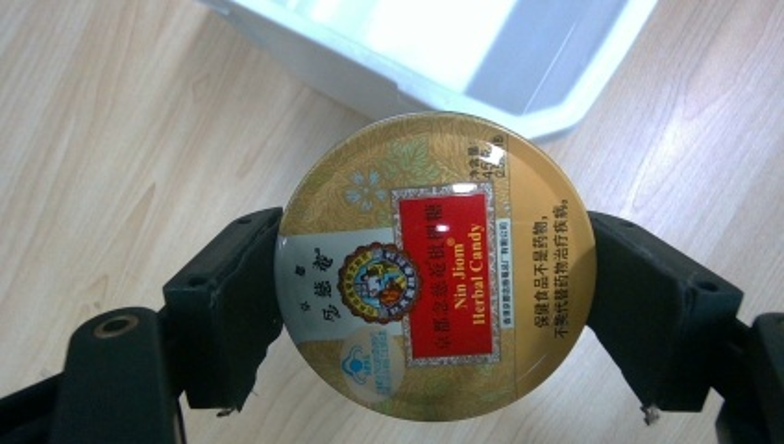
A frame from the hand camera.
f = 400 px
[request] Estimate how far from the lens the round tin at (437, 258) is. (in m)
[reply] Close to 0.081 m.
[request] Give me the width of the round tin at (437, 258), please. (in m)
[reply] Around 0.067 m, I'd say.
